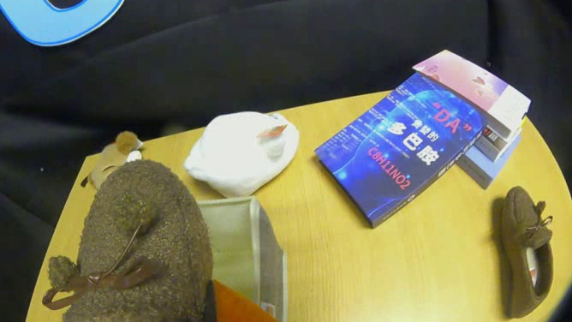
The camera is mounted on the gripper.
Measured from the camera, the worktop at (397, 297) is 320 mm away.
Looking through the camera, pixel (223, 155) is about 411 mm away.
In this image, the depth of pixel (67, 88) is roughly 523 mm.
